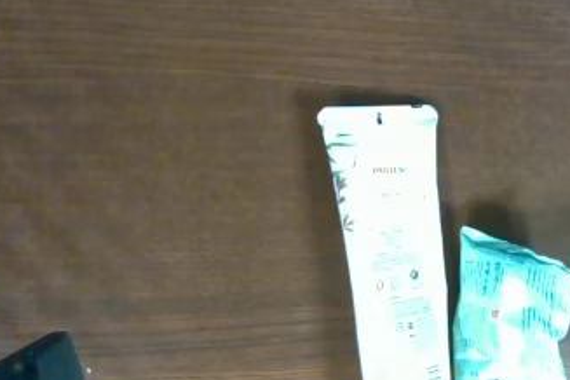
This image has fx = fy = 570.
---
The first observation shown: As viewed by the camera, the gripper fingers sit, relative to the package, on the left.
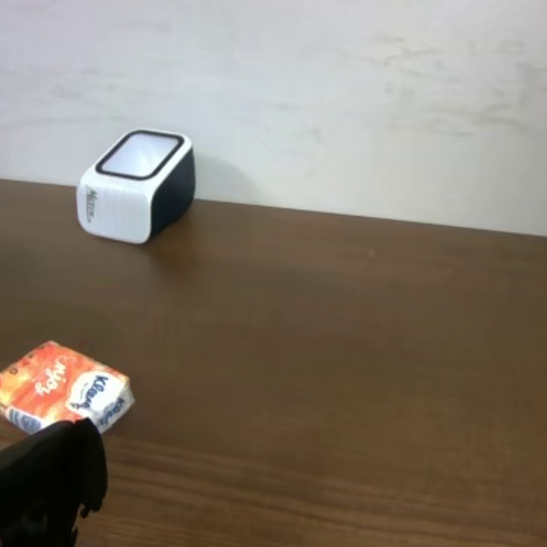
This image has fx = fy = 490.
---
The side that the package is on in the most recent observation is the left.
